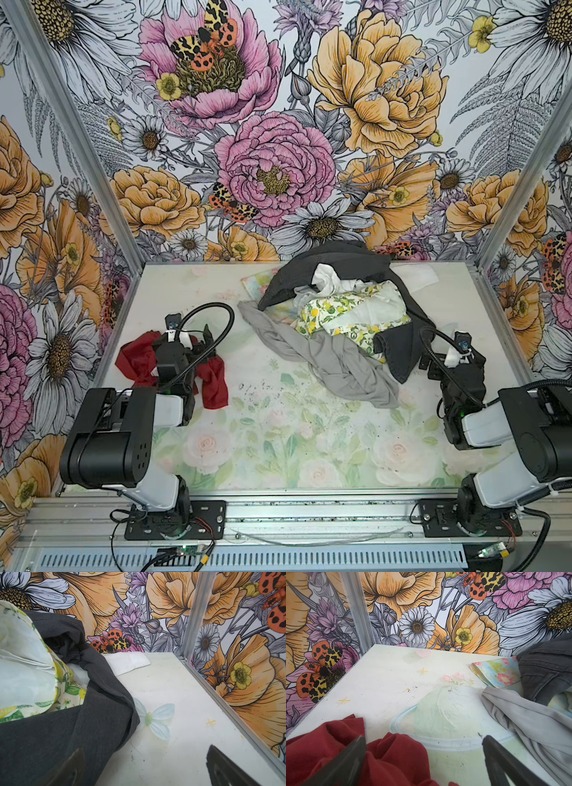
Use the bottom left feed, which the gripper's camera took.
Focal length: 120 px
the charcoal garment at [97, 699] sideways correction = left: 2.6in
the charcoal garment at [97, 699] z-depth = 6.9in
